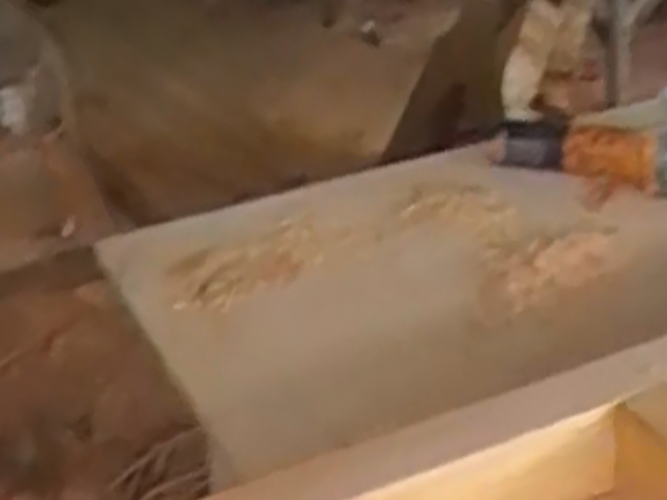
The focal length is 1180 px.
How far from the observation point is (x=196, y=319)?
1101mm

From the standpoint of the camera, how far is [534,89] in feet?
8.970

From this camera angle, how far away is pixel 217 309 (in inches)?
43.34

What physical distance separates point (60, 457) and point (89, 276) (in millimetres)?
419

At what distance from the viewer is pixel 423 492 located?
0.762 metres

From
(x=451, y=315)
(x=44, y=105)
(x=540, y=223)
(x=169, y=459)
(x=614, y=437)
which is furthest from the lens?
(x=44, y=105)

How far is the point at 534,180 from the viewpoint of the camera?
1254mm

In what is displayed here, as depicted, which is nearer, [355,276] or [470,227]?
[355,276]

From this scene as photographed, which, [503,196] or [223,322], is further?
[503,196]

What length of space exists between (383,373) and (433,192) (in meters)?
0.326

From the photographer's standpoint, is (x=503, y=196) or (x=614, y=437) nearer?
(x=614, y=437)

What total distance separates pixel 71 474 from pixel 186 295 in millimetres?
1122

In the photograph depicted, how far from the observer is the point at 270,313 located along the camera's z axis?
1076 millimetres

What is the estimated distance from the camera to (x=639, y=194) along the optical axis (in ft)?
3.919

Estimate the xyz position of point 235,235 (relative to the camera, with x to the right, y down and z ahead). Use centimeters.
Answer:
(-10.0, -1.5, 121.7)

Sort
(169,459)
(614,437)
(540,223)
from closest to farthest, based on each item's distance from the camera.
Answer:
(614,437), (540,223), (169,459)

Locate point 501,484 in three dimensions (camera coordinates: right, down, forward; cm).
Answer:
(11.1, 15.5, 78.4)

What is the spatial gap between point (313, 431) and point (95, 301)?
4.928 feet

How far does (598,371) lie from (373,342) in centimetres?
24.9

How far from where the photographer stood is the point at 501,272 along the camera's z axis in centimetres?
110.2

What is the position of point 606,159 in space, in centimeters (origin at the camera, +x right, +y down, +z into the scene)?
(28.2, -9.3, 121.3)

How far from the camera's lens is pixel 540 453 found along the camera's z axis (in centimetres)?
78.5

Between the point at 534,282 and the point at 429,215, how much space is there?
0.231 metres
